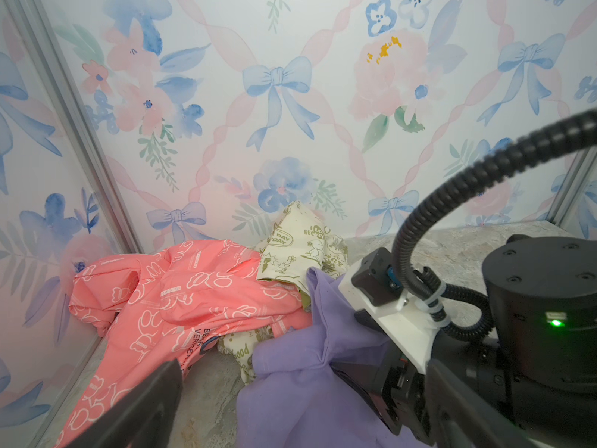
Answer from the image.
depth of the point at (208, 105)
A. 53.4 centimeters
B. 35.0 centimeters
A
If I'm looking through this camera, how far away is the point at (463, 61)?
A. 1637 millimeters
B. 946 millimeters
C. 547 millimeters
C
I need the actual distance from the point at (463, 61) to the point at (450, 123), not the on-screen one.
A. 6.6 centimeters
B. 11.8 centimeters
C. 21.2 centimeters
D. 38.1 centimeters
B
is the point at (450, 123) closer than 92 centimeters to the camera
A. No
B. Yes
B
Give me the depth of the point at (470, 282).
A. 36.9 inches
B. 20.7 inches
B
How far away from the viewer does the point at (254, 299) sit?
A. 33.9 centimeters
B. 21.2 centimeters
A
